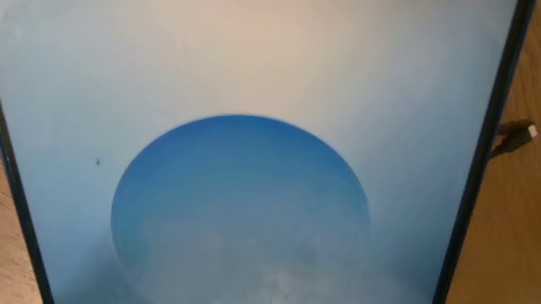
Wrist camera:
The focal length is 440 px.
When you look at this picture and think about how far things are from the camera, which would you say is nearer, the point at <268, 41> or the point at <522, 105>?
point at <268, 41>
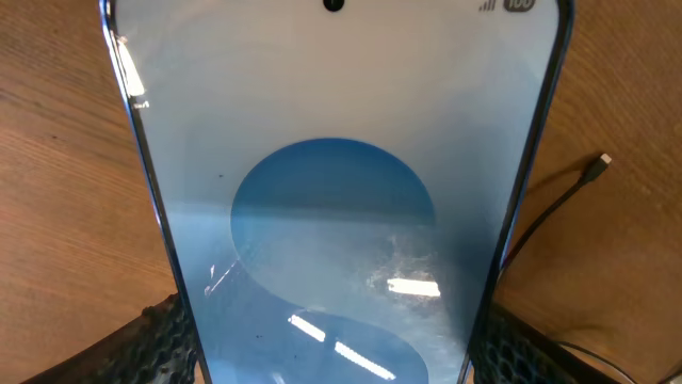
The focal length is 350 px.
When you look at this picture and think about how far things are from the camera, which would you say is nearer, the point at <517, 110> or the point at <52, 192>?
point at <517, 110>
